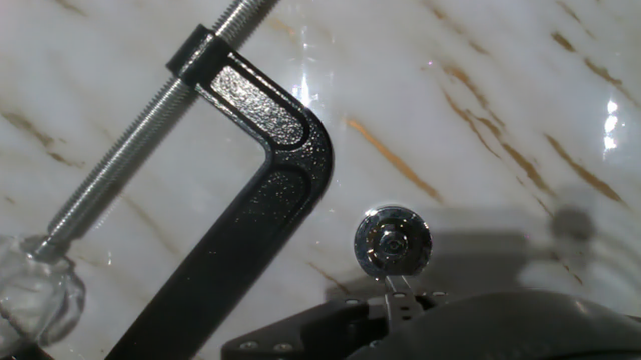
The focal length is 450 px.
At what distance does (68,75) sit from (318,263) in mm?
225

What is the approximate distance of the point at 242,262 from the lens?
31.6cm

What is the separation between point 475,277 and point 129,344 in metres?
0.248

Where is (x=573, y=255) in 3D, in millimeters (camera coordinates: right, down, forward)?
(174, 52, 321)

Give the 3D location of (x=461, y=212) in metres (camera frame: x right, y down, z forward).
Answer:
(0.095, 0.022, 0.322)

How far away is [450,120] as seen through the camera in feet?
1.051

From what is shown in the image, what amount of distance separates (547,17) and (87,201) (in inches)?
13.40

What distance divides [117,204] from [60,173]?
0.155 feet

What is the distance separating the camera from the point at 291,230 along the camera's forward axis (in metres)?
0.316

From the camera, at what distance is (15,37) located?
12.87 inches

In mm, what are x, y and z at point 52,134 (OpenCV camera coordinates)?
(-198, -34, 328)

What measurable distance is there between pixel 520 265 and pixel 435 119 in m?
0.120

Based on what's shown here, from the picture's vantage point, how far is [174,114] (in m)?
0.325

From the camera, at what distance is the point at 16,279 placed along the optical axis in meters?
0.327

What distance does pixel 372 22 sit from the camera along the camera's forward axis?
320mm

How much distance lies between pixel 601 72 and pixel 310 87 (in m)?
0.202

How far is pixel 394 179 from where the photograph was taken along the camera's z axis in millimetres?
323

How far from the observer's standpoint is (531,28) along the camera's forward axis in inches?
12.47
